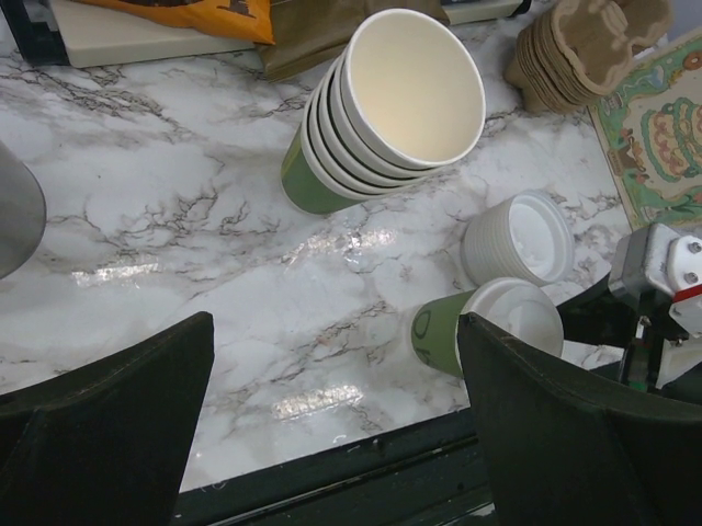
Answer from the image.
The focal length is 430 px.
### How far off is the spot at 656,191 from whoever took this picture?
Approx. 53.3 cm

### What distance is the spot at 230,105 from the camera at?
Approx. 36.5 cm

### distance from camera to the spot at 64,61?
Approx. 30.9 cm

